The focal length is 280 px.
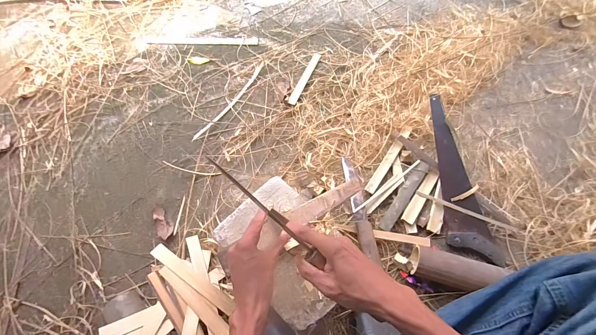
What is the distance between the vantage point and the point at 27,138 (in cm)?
80.5

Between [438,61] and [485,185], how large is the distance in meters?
0.375

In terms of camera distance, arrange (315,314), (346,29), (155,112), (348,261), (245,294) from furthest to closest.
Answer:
1. (346,29)
2. (155,112)
3. (315,314)
4. (245,294)
5. (348,261)

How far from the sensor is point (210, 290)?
2.018ft

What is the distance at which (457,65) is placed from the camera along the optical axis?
812 mm

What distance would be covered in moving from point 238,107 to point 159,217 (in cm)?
38.2

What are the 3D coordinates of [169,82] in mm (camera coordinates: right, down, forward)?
(-411, -273, 883)

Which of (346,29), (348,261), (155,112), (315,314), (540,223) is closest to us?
(348,261)

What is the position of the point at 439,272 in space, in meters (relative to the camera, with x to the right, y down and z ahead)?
(0.290, 0.215, 0.567)

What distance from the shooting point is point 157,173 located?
2.501 feet

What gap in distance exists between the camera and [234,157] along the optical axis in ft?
2.526

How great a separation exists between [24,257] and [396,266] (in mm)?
897

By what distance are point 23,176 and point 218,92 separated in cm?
57.6

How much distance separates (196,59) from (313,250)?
0.811 metres

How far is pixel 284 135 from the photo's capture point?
79.1 centimetres

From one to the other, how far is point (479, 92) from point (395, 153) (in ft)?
1.127

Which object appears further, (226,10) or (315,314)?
(226,10)

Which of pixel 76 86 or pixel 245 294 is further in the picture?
pixel 76 86

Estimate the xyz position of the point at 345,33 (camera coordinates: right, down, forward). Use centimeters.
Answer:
(16.1, -45.9, 94.4)

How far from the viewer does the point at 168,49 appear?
0.933 m

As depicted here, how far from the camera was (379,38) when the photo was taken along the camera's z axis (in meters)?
0.902

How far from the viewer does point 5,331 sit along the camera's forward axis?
613 mm

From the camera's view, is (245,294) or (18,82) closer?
(245,294)
